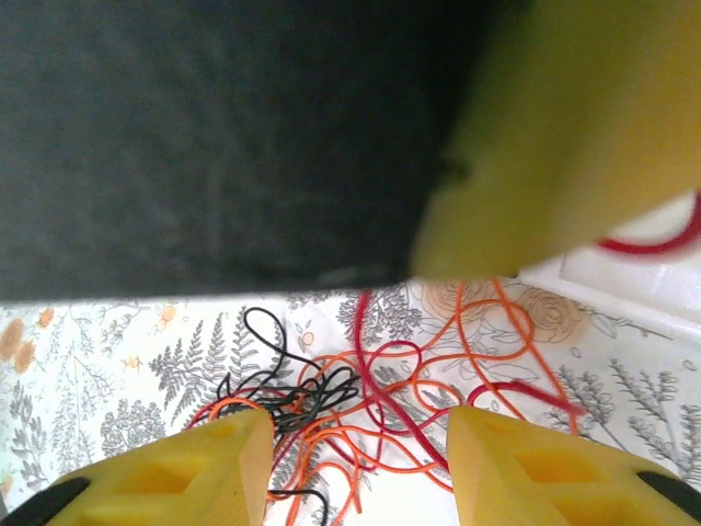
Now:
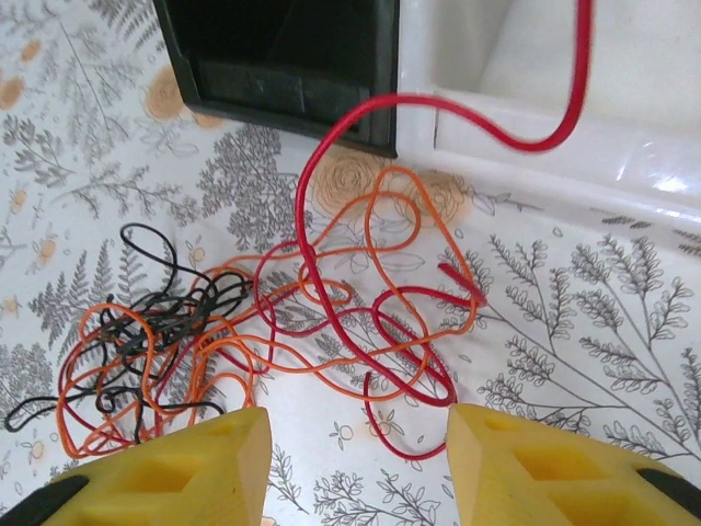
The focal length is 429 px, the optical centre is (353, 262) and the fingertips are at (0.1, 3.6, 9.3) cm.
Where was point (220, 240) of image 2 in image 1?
[329, 327]
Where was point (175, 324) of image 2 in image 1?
[293, 418]
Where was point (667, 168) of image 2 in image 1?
out of view
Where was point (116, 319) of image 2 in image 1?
[233, 397]
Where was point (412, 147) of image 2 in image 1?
[536, 273]
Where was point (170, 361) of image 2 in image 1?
[279, 445]
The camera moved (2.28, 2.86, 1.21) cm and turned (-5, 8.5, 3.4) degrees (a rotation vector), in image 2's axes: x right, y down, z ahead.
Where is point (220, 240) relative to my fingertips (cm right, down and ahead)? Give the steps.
Match in image 1: (329, 327)
Lens distortion: small
With the camera's turn undone = (329, 327) rotated by (5, -8.5, -3.4) degrees = (268, 293)
Shift in y = 293 - 240 = 53 px
Pixels from centre = 293 - 262 = 31 px
Depth = (focal length * move down - pixels from centre * move ahead) / shift = (429 * 2.86 - 31 * 1.21) / 53 = (1226.94 - 37.51) / 53 = 1189.43 / 53 = 22.4 cm
Right of the camera = (x - centre x) * depth / focal length = (220 - 353) * 22.4 / 429 = -6.9 cm
Down from the camera = (y - centre y) * depth / focal length = (240 - 262) * 22.4 / 429 = -1.1 cm
From the fingertips = (right, down, depth) - fingertips = (-6.9, -1.1, 22.4) - (0.1, 3.6, 9.3) = (-7.0, -4.7, 13.1) cm
If I closed now, would that point be between the fingertips? no
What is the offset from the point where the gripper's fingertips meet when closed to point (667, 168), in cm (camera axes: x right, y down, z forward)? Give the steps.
Match in image 1: out of view, so can't triangulate
Depth ≈ 11.9 cm
Right of the camera = (x - centre x) * depth / focal length = (667 - 353) * 11.9 / 429 = 8.7 cm
Down from the camera = (y - centre y) * depth / focal length = (168 - 262) * 11.9 / 429 = -2.6 cm
From the fingertips = (right, down, depth) - fingertips = (8.7, -2.6, 11.9) - (0.1, 3.6, 9.3) = (8.6, -6.2, 2.6) cm
If I closed now, would that point be between the fingertips? no
